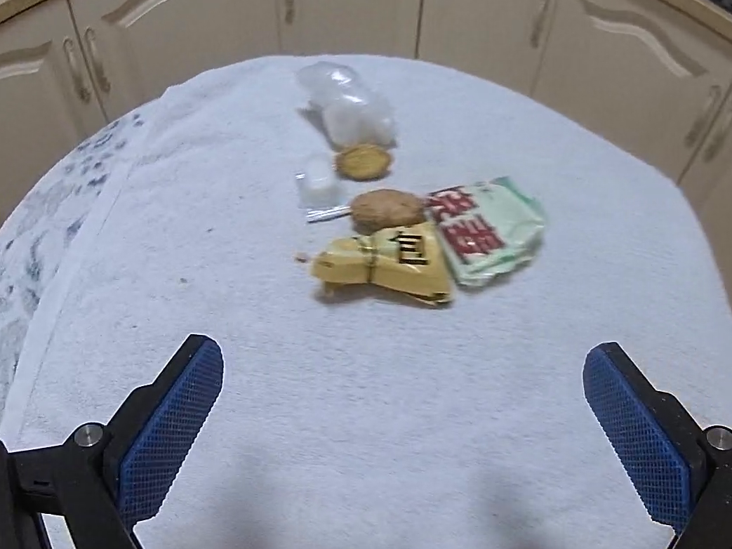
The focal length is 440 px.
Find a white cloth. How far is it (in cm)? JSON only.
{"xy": [366, 420], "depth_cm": 21.3}
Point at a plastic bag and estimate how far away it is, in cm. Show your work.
Position in the image: (354, 112)
Edges: (321, 121), (374, 91)
Size in the image = sqrt((374 - 321)^2 + (121 - 91)^2) = 61 px
Real size: about 5.1 cm
Distance = focal length * real size / size in the image = 440 * 5.1 / 61 = 36.8 cm
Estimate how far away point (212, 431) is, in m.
0.20
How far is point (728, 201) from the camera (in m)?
0.71
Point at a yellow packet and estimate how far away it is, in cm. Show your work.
Position in the image: (405, 258)
Edges: (322, 281), (444, 261)
Size in the image = sqrt((444 - 322)^2 + (281 - 261)^2) = 124 px
Real size: about 7.2 cm
Distance = focal length * real size / size in the image = 440 * 7.2 / 124 = 25.5 cm
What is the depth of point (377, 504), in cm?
18.2
